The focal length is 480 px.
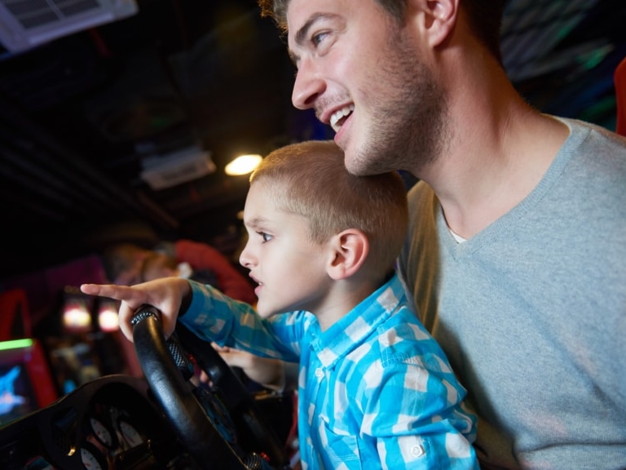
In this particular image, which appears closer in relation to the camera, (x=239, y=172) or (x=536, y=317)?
(x=536, y=317)

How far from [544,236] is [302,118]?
8.96 ft

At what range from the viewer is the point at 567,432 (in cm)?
85

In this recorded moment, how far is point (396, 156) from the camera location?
966 millimetres

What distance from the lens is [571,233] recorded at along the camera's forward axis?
0.79 metres

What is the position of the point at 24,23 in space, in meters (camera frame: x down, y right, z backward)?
(-0.93, -1.27, -2.10)

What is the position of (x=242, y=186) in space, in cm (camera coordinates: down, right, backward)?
(-66, -97, -662)

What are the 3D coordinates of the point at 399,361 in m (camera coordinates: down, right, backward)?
(0.23, 0.16, -0.89)

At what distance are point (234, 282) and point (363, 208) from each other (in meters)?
2.68

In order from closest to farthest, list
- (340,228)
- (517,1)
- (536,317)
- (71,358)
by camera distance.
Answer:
1. (536,317)
2. (340,228)
3. (517,1)
4. (71,358)

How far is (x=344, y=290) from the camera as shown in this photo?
1.09 m

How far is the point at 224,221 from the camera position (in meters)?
7.92

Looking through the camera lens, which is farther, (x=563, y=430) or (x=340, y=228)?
(x=340, y=228)

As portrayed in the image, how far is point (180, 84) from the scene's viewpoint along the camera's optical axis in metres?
3.26

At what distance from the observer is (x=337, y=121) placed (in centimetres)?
105

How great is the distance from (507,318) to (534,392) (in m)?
0.13

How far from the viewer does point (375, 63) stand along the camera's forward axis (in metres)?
0.93

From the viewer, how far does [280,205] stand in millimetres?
1060

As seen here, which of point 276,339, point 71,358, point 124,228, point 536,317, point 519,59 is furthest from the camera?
point 124,228

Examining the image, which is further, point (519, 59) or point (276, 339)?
point (519, 59)

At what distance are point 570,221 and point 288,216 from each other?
0.54 meters

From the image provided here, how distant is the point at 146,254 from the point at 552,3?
3361 millimetres

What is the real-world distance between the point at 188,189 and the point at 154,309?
18.9 feet
